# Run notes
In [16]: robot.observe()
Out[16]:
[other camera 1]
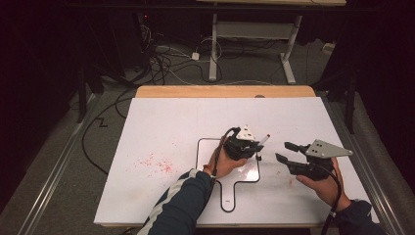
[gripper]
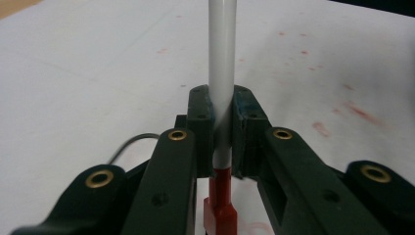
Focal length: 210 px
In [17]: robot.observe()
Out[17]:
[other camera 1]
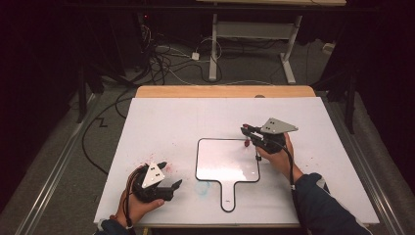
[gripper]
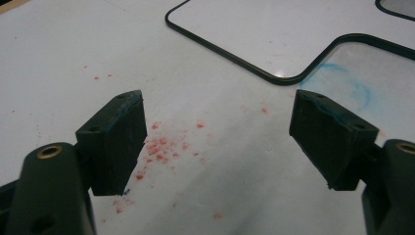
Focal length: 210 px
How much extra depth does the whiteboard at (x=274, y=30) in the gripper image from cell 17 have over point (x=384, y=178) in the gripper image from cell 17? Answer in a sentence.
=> The whiteboard at (x=274, y=30) in the gripper image from cell 17 sits 13 cm further back.
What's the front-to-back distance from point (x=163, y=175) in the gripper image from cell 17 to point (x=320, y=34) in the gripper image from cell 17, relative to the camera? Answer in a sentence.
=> Depth difference is 5 cm.
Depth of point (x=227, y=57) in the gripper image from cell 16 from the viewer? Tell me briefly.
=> Approximately 8 cm.
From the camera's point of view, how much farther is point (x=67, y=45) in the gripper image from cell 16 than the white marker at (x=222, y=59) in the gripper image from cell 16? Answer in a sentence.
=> Point (x=67, y=45) in the gripper image from cell 16 is farther by 14 cm.
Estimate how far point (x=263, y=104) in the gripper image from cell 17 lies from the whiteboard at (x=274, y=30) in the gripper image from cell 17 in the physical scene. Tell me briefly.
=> Roughly 8 cm.
